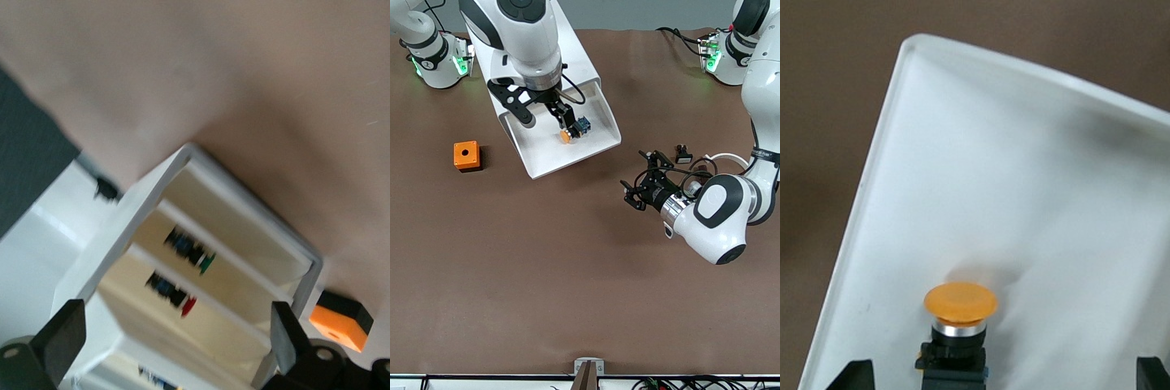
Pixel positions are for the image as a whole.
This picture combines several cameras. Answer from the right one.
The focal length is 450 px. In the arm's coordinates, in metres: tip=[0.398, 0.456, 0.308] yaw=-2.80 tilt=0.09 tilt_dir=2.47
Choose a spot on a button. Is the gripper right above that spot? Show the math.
Button: pixel (951, 358)
Spot straight below the gripper: (1006, 278)
Offset right in the picture ≈ -0.028 m
Offset up in the picture ≈ -0.031 m
Picture right, in the arm's axes = (cos(yaw), sin(yaw)) = (cos(-2.80), sin(-2.80)) = (-0.942, -0.335)
Picture up, in the arm's axes = (-sin(yaw), cos(yaw)) = (0.335, -0.942)
Move = offset right × picture right + offset up × picture up = -0.028 × (-0.942, -0.335) + (-0.031) × (0.335, -0.942) = (0.016, 0.039) m
New position = tip + move = (0.398, 0.456) + (0.016, 0.039) = (0.414, 0.495) m
Length of the move = √(0.016² + 0.039²) = 0.042 m
Lined up (within 0.02 m)? 0.042 ≥ 0.02, so no
